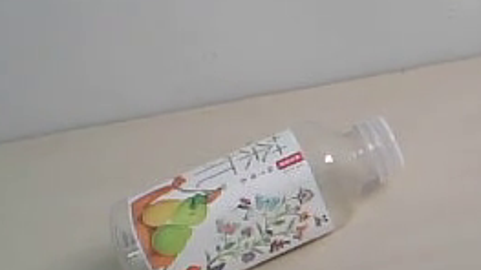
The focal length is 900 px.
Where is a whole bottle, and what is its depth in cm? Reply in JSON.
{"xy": [238, 214], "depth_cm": 47.8}
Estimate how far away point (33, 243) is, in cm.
59.4
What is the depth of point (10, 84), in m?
0.70
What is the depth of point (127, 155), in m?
0.65
